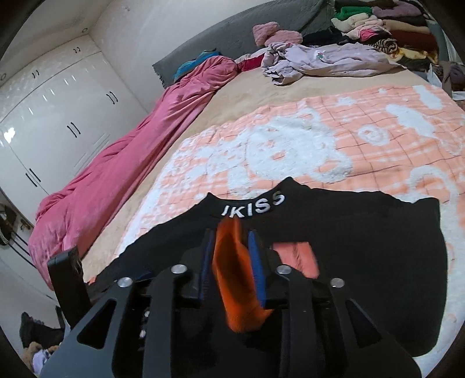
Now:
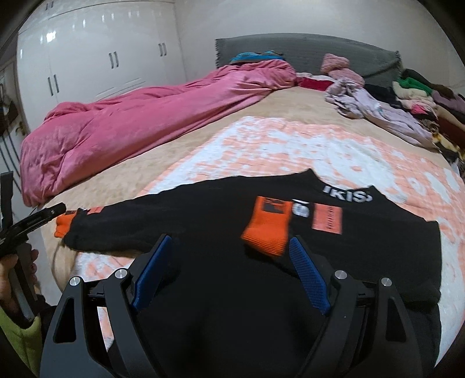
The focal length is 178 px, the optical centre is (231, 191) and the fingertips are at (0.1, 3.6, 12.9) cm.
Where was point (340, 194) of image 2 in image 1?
[240, 211]
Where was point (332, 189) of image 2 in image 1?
[232, 207]
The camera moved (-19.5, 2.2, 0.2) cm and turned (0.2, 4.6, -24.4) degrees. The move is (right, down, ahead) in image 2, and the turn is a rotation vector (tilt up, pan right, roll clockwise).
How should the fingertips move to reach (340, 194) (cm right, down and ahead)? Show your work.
Same point in image 1: (240, 211)
Lens distortion: too large to triangulate
Depth by eye ≈ 24.5 cm
Right of the camera ≈ 17.4 cm
Down from the camera ≈ 0.6 cm
Offset = (right, down, depth) − fingertips = (17.4, 0.6, 24.5) − (0.1, 3.6, 12.9) = (17.3, -3.0, 11.6) cm
Would the fingertips close on that exact spot? no
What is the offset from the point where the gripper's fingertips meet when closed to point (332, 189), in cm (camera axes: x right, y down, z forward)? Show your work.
Same point in image 1: (232, 207)
Lens distortion: too large to triangulate
Depth by eye ≈ 25.7 cm
Right of the camera ≈ 16.5 cm
Down from the camera ≈ -0.3 cm
Offset = (right, down, depth) − fingertips = (16.5, -0.3, 25.7) − (0.1, 3.6, 12.9) = (16.4, -3.9, 12.8) cm
Would the fingertips close on that exact spot? no
